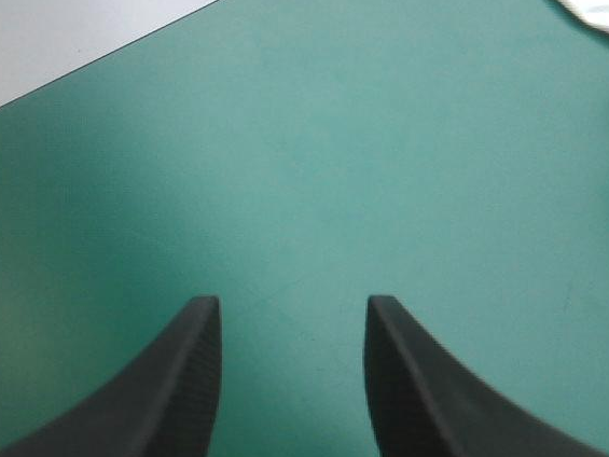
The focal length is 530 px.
What depth does the camera see the spot at pixel (465, 330) at?
[a] 29.0 centimetres [b] 42.3 centimetres
[b]
Distance between the spot at pixel (465, 330) and the spot at pixel (403, 164) please
[a] 15.1 centimetres [b] 8.3 centimetres
[a]
Depth of the spot at pixel (114, 347) from the viewer?
[a] 22.8 centimetres [b] 43.7 centimetres
[b]
Next, the distance between the spot at pixel (342, 346) and the spot at pixel (427, 347).
[a] 61.2 centimetres [b] 33.9 centimetres
[b]
The spot at pixel (403, 164) is how far from the camera?
[a] 34.0 centimetres [b] 47.8 centimetres [c] 94.4 centimetres [d] 67.2 centimetres
[b]
The spot at pixel (427, 347) further away than the spot at pixel (342, 346)?
[a] No [b] Yes
[a]
